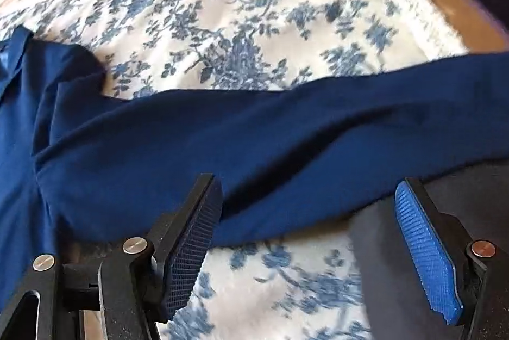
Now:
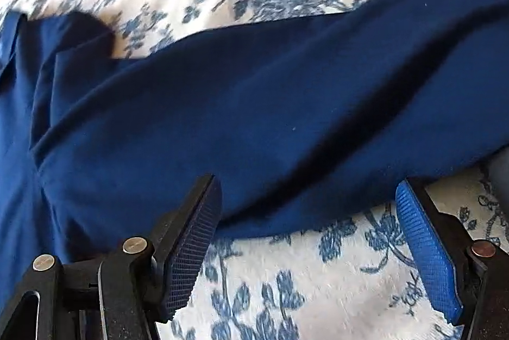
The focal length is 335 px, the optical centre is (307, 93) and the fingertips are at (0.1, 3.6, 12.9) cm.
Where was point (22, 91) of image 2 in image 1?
[26, 106]
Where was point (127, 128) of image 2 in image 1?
[112, 154]
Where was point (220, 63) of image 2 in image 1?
[185, 116]
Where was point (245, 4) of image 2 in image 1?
[210, 70]
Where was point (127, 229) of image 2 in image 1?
[105, 229]
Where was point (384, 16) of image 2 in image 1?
[308, 100]
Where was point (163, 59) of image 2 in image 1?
[144, 106]
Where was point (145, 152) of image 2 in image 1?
[123, 175]
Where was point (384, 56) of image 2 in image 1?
[292, 136]
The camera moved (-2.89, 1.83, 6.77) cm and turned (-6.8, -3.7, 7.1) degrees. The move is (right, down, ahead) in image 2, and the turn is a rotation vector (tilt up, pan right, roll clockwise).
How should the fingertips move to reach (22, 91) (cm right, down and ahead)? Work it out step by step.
Match in image 1: (26, 106)
Lens distortion: too large to triangulate
Depth ≈ 21.0 cm
Right of the camera ≈ -24.7 cm
Down from the camera ≈ -0.2 cm
From the fingertips = (right, down, depth) − fingertips = (-24.7, -0.2, 21.0) − (0.1, 3.6, 12.9) = (-24.8, -3.8, 8.1) cm
If I closed now, would that point be between the fingertips? no
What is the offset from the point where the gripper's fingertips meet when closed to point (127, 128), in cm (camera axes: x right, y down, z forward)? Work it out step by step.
Match in image 1: (112, 154)
Lens distortion: too large to triangulate
Depth ≈ 16.6 cm
Right of the camera ≈ -10.0 cm
Down from the camera ≈ 1.9 cm
From the fingertips = (right, down, depth) − fingertips = (-10.0, 1.9, 16.6) − (0.1, 3.6, 12.9) = (-10.1, -1.7, 3.7) cm
If I closed now, would that point be between the fingertips? no
